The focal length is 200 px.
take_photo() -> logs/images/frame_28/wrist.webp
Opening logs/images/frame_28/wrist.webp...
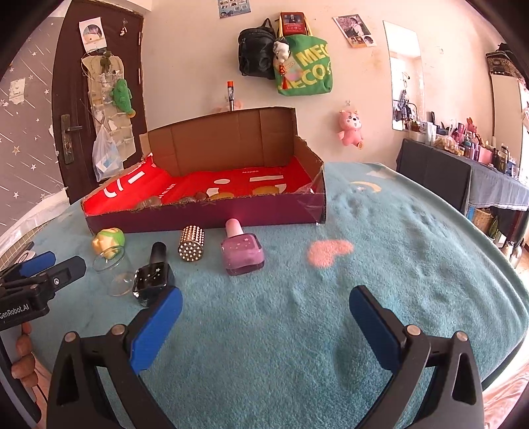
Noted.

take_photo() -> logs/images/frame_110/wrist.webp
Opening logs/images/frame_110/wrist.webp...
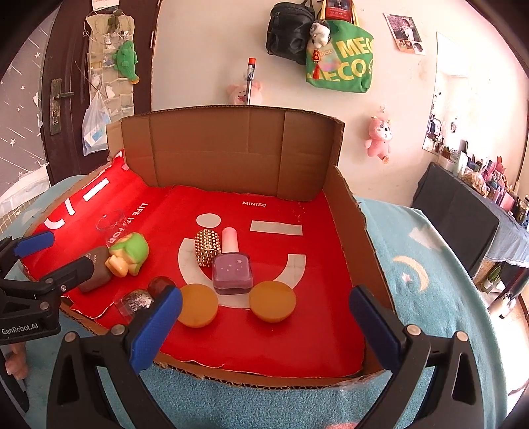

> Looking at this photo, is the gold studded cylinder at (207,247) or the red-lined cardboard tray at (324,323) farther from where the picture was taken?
The gold studded cylinder.
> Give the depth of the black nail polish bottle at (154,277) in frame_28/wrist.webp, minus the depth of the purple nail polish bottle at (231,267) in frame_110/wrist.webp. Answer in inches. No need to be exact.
-1 inch.
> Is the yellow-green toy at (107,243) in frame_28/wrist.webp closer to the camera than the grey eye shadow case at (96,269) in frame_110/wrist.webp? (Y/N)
N.
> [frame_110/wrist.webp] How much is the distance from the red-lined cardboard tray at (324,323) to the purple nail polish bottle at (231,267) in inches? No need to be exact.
Approximately 4 inches.
